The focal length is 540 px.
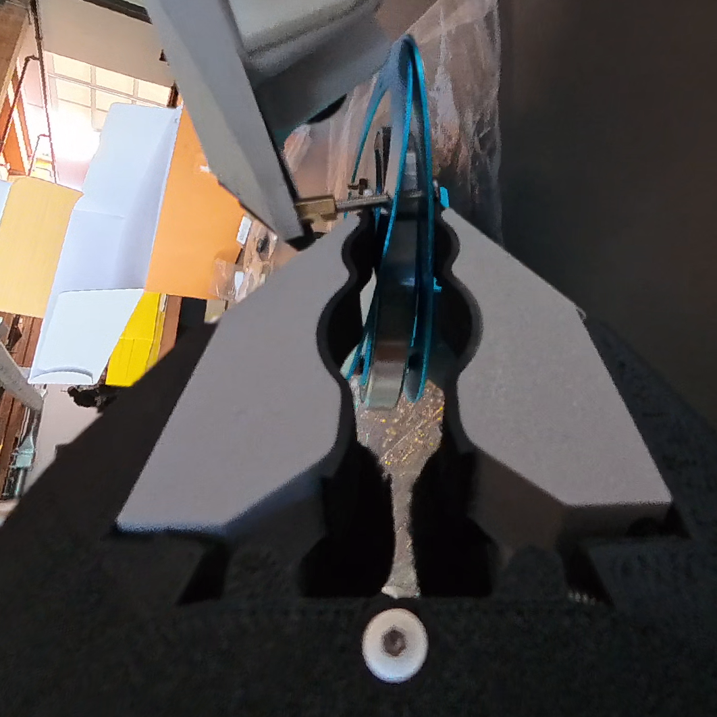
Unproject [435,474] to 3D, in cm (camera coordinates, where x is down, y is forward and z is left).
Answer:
(3.7, 19.4, -2.8)

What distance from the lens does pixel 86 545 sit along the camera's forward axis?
69 millimetres

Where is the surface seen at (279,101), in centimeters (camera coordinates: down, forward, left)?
(-7.7, 15.2, 2.3)

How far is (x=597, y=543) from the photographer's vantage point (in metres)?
0.07

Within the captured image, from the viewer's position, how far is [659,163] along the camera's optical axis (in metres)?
0.12

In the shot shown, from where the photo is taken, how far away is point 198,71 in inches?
4.65

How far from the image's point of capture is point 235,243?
22.85 inches

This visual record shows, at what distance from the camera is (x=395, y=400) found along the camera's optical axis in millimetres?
144

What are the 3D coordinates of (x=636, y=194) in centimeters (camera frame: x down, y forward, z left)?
(-4.1, 12.2, -6.8)

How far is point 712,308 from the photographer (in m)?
0.10

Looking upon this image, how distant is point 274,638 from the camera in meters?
0.06

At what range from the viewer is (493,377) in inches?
3.30

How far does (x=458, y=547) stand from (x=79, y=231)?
0.99 metres
